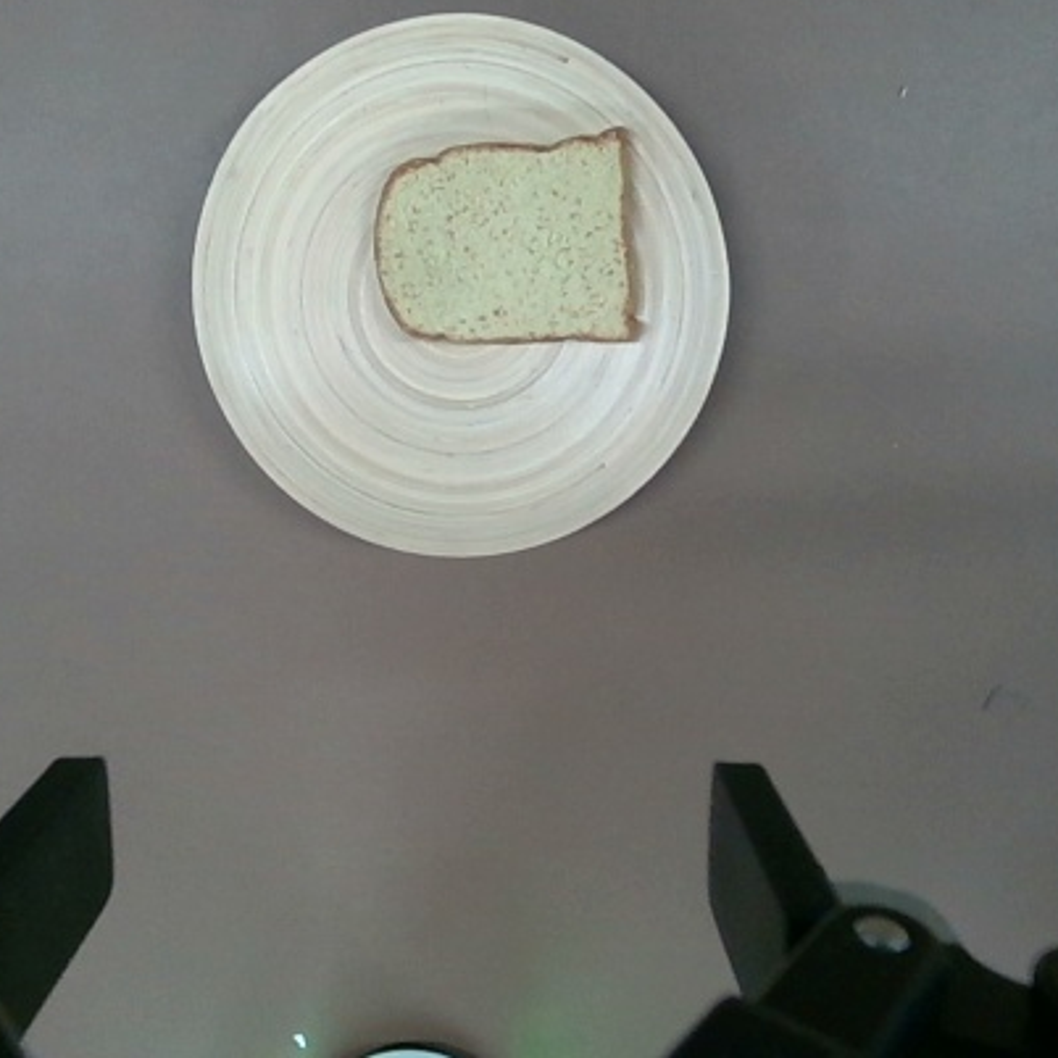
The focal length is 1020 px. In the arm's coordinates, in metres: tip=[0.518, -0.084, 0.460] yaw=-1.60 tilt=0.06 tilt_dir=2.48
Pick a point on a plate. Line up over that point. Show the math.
Plate: pixel (446, 451)
Going straight down, the gripper lands at: (486, 437)
Error right in the image ≈ -0.025 m
Error up in the image ≈ -0.008 m
Image right, in the arm's axes = (cos(yaw), sin(yaw)) = (cos(-1.60), sin(-1.60)) = (-0.029, -1.000)
Image up, in the arm's axes = (-sin(yaw), cos(yaw)) = (1.000, -0.029)
Move = error right × image right + error up × image up = -0.025 × (-0.029, -1.000) + (-0.008) × (1.000, -0.029) = (-0.007, 0.025) m
Goal = tip + move = (0.518, -0.084) + (-0.007, 0.025) = (0.511, -0.059) m
Length of the move = √((-0.007)² + 0.025²) = 0.026 m
Lined up before moving (within 0.02 m)? 0.026 ≥ 0.02, so no
